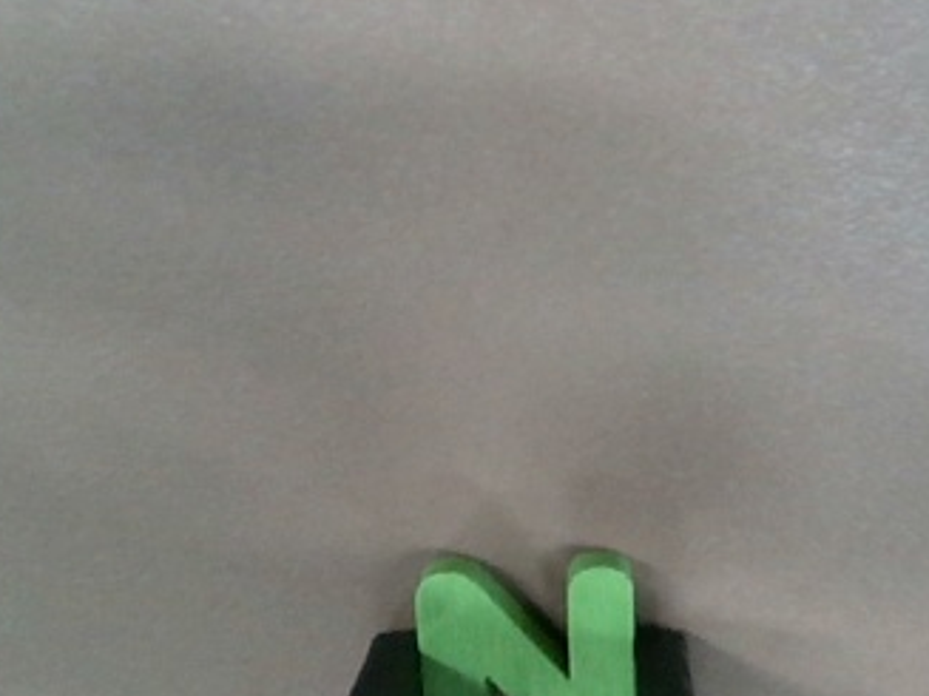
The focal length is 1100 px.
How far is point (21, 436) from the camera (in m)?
0.156
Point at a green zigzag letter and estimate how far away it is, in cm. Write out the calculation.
Pixel: (484, 643)
Endpoints: (424, 673), (634, 665)
Apparent size = √((634 - 424)² + (673 - 665)²) = 210 px
Actual size ≈ 2.9 cm
Distance from the camera = focal length × actual size / apparent size = 1100 × 2.9 / 210 = 15.2 cm
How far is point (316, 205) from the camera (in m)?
0.151
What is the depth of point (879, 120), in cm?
14.8
